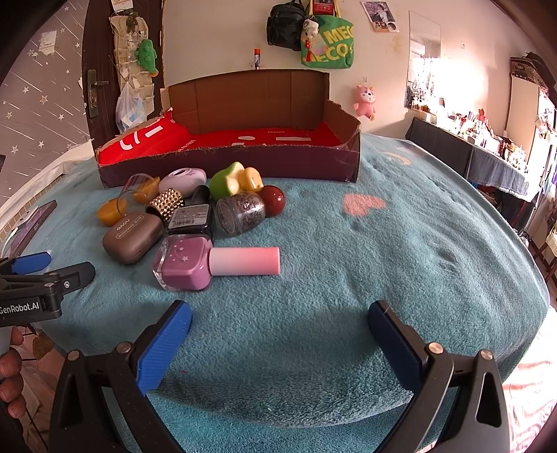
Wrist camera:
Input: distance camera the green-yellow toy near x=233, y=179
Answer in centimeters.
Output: 17 cm
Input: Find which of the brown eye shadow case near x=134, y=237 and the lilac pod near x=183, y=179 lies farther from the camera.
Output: the lilac pod
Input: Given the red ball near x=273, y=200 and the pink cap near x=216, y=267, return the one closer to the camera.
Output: the pink cap
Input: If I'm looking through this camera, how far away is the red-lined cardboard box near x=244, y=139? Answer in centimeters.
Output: 36 cm
